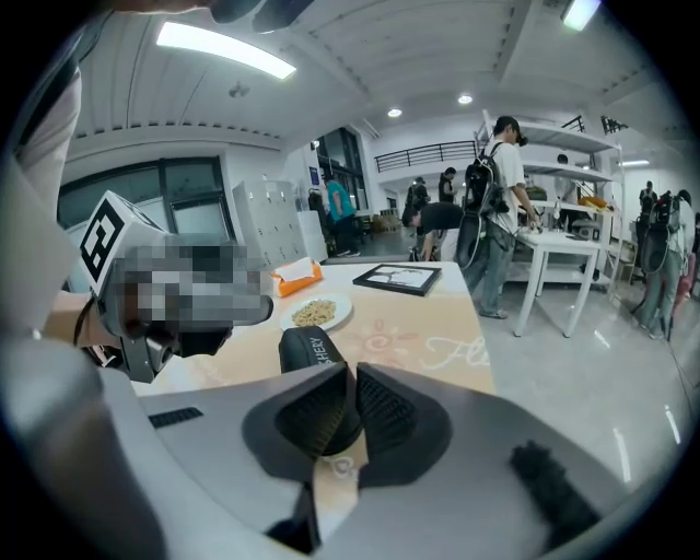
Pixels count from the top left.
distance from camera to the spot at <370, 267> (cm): 58
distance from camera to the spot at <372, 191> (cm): 492
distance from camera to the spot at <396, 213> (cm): 519
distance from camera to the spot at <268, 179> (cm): 210
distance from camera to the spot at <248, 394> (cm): 5
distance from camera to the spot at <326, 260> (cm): 329
